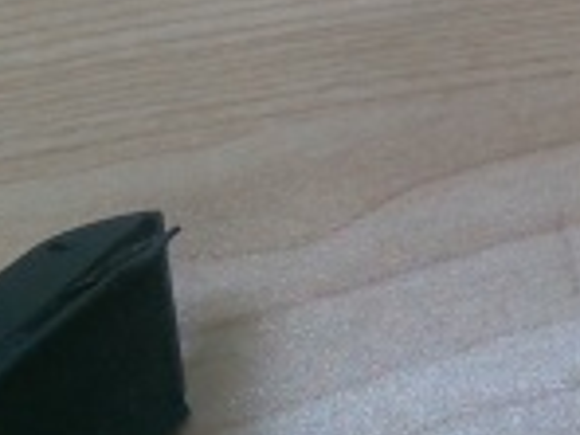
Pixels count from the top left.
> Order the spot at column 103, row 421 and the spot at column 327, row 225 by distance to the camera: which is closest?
the spot at column 103, row 421
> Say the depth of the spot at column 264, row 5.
129 mm
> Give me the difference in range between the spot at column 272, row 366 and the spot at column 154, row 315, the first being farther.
21 mm
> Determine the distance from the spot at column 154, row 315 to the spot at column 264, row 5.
60 mm
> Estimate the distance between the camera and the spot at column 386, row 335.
104 mm
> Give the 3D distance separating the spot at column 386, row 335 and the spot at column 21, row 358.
47 mm
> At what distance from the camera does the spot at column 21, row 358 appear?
67 mm
